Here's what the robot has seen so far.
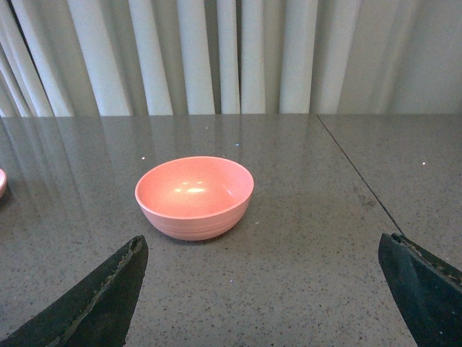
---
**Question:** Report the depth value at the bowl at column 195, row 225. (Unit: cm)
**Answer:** 28.4 cm

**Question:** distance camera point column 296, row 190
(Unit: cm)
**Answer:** 41.9 cm

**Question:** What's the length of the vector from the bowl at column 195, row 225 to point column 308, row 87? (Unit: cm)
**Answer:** 53.8 cm

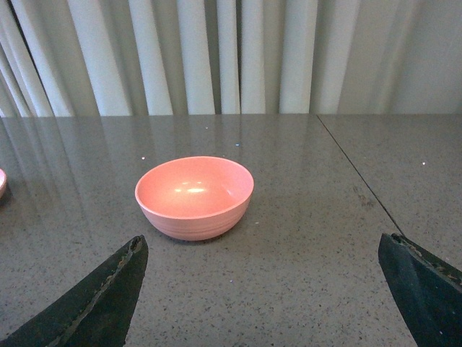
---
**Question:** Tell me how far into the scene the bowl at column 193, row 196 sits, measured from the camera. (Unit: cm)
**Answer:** 39.5 cm

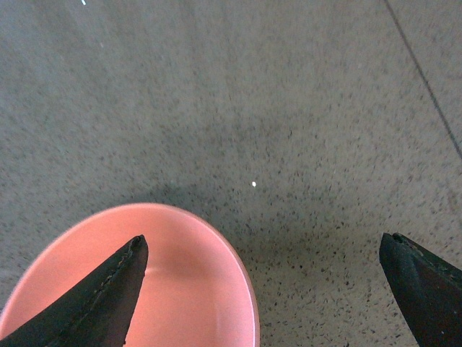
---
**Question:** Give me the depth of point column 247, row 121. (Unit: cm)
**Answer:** 26.9 cm

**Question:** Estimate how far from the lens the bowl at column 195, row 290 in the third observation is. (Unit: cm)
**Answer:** 20.0 cm

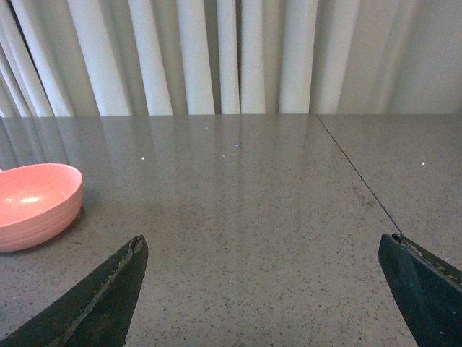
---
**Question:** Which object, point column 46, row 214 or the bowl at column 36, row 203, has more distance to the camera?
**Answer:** the bowl at column 36, row 203

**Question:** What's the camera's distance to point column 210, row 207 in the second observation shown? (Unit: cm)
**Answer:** 38.0 cm

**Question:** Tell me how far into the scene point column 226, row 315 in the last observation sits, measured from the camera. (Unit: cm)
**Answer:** 24.7 cm

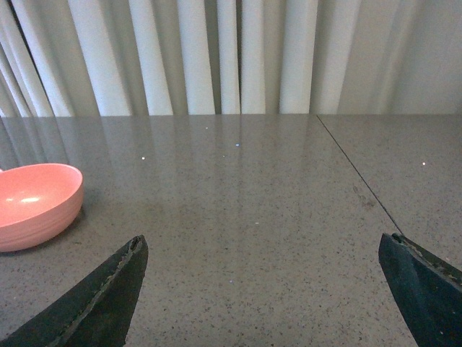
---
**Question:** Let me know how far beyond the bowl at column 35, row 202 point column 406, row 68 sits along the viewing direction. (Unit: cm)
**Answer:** 31.0 cm

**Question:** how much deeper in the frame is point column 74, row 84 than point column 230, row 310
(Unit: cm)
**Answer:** 46.8 cm

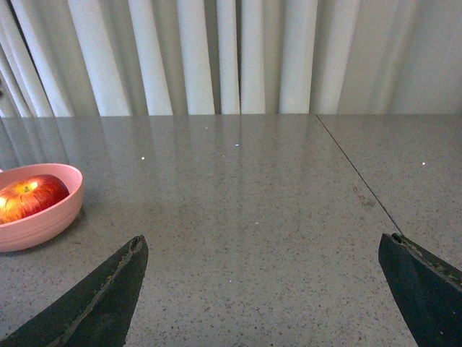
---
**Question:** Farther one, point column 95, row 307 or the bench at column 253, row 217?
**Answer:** the bench at column 253, row 217

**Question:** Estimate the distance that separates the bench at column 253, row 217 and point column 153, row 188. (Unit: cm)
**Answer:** 16.1 cm

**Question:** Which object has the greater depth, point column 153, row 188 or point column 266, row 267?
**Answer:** point column 153, row 188

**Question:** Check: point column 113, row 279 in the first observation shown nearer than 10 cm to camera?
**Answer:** yep

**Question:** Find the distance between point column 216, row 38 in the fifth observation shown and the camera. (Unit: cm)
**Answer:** 65.3 cm

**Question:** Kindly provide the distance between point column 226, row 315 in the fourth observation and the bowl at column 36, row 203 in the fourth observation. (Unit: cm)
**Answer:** 30.0 cm

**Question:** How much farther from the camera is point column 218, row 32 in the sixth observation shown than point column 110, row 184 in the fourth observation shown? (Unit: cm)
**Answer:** 19.5 cm

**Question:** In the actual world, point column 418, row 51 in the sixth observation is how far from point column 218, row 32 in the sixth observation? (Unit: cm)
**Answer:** 46.7 cm

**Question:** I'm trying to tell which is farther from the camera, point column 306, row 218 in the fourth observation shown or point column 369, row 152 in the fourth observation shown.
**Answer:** point column 369, row 152 in the fourth observation shown

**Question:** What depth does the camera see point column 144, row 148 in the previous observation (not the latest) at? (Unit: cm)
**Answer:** 55.7 cm

